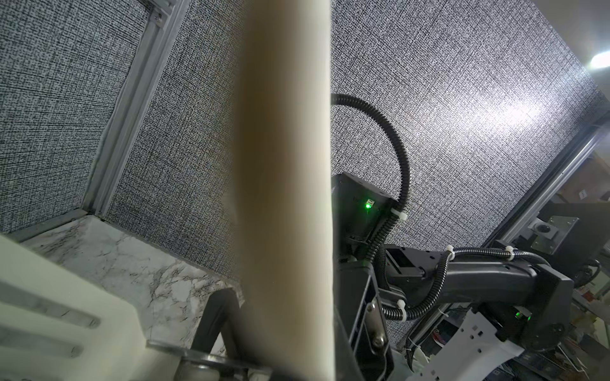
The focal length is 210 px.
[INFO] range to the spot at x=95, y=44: 0.367 m
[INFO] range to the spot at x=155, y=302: 0.412 m
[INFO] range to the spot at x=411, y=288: 0.248 m
